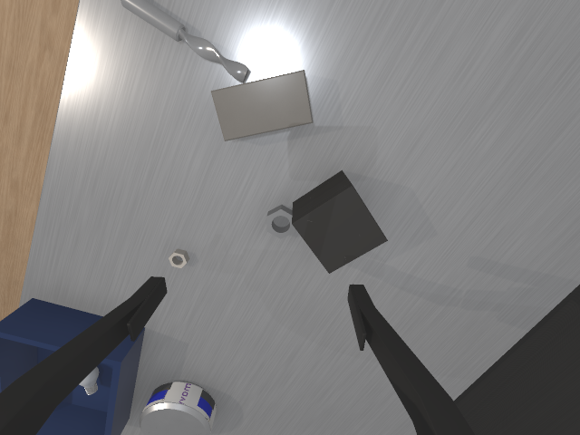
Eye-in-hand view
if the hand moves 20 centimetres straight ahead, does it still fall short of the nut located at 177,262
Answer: no
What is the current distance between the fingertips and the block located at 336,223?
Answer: 8.0 centimetres
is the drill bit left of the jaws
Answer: yes
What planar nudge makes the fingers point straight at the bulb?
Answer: left 21.2 centimetres, then down 19.8 centimetres
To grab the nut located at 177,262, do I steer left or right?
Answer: left
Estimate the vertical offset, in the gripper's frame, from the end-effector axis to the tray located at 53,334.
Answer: down 11.3 centimetres
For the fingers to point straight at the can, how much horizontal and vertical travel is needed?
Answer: left 10.8 centimetres, then down 22.2 centimetres
